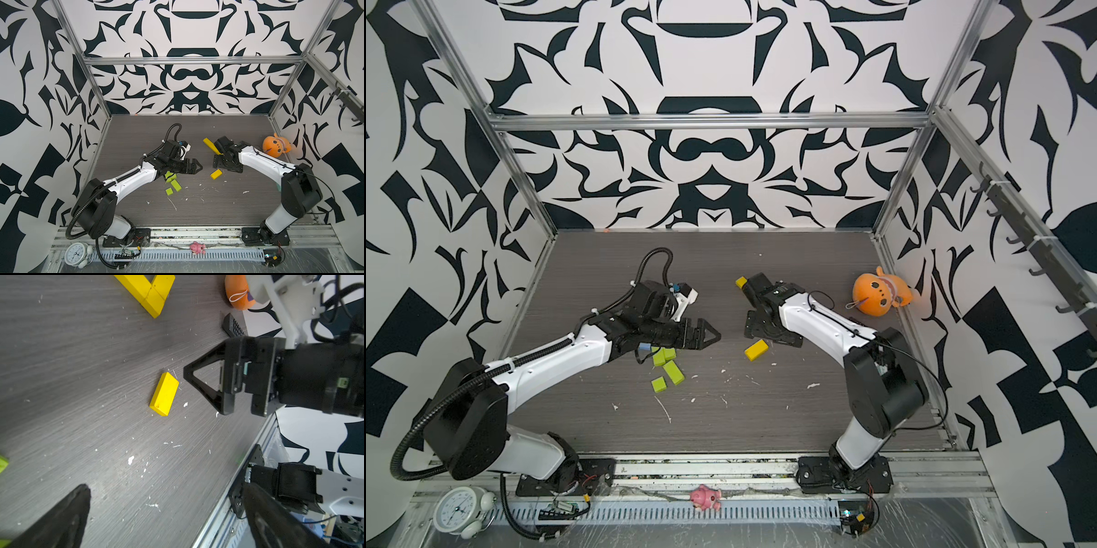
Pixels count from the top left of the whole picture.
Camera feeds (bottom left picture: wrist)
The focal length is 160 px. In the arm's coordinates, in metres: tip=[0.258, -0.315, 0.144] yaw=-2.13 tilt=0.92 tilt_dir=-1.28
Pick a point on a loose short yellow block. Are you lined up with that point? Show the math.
Loose short yellow block: pixel (164, 394)
Spot straight below the gripper: (93, 463)
Offset right in the image ≈ 0.096 m
Offset up in the image ≈ 0.090 m
Image right, in the arm's axes = (cos(yaw), sin(yaw)) = (cos(-2.13), sin(-2.13)) = (-0.531, -0.848)
Image up, in the arm's axes = (-sin(yaw), cos(yaw)) = (0.848, -0.531)
Move = offset right × image right + offset up × image up = 0.096 × (-0.531, -0.848) + 0.090 × (0.848, -0.531) = (0.025, -0.129) m
New position = tip + move = (0.258, -0.315) + (0.025, -0.129) = (0.283, -0.444) m
Distance to move = √(0.025² + (-0.129)²) = 0.131 m
Lined up (within 0.02 m)? 0.131 ≥ 0.02, so no
